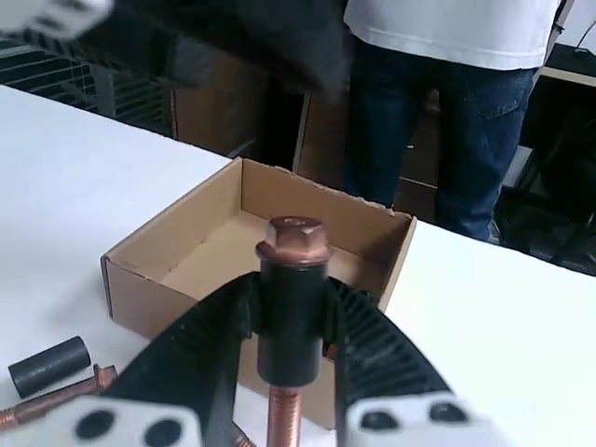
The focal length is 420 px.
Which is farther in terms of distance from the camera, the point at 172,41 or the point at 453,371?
the point at 453,371

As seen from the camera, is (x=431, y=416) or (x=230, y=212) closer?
(x=431, y=416)

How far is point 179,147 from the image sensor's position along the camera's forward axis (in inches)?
18.22

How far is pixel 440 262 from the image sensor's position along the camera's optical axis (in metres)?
0.365

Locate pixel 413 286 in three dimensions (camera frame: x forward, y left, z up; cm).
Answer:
(33.3, -8.5, -5.0)

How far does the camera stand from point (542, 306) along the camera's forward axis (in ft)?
1.111

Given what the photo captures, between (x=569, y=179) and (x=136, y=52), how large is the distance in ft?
6.475

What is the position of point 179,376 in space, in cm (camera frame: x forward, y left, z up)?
(8.5, 2.6, -3.1)

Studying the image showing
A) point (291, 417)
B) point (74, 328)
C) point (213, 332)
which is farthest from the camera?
point (74, 328)

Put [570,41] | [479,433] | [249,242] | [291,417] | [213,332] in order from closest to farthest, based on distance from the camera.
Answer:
1. [479,433]
2. [213,332]
3. [291,417]
4. [249,242]
5. [570,41]

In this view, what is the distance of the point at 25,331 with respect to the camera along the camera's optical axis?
0.817 feet

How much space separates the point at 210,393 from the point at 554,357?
29.4 centimetres

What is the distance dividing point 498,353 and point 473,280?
0.075m

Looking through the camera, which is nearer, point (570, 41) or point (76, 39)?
point (76, 39)

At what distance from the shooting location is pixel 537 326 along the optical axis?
319 mm

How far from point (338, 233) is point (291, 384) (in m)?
0.237

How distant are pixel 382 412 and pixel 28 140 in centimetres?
46.9

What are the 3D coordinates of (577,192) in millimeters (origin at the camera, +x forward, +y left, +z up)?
(1740, -1124, 130)

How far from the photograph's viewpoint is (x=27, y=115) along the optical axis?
1.540 ft

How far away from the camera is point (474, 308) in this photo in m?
0.323

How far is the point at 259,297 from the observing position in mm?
126

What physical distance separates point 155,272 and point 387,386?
0.814 ft

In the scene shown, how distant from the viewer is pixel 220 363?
90mm
